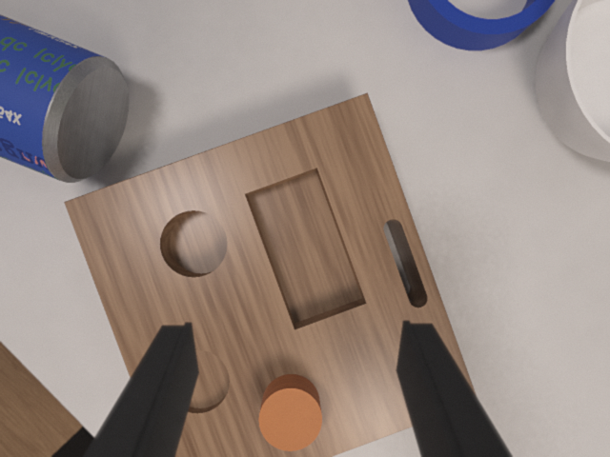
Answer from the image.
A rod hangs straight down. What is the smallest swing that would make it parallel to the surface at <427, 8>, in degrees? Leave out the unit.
1
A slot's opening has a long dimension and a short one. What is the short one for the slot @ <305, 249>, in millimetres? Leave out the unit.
45
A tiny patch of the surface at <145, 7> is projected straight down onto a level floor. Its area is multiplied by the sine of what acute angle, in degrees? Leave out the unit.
90
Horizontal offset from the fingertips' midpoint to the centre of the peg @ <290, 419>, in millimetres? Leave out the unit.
77
